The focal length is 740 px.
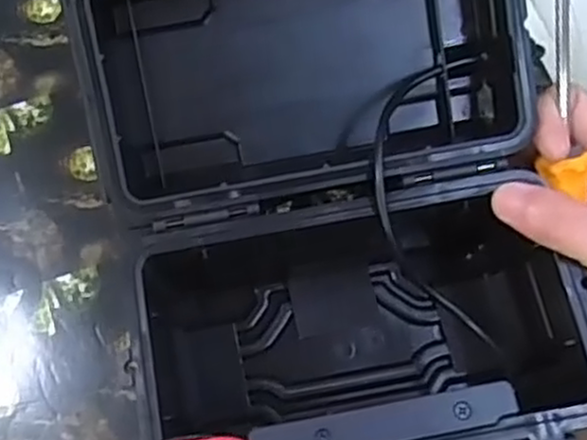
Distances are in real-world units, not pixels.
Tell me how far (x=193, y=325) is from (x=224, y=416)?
4.4 centimetres

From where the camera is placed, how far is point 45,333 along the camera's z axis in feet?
1.201

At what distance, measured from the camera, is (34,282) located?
0.372 m

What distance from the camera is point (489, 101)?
12.89 inches

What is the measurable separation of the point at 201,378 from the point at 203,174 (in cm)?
9.7

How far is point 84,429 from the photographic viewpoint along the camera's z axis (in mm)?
353

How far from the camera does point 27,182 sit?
1.265ft

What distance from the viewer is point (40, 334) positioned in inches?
14.41

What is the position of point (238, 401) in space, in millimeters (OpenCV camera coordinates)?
(-26, 84, 345)

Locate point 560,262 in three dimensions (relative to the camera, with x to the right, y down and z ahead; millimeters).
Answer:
(104, 16, 295)

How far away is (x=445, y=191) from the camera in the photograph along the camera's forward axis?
0.303m

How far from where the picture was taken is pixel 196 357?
0.348m

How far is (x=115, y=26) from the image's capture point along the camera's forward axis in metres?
0.306

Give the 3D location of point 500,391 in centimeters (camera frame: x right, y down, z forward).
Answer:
(7.6, 6.3, 28.1)
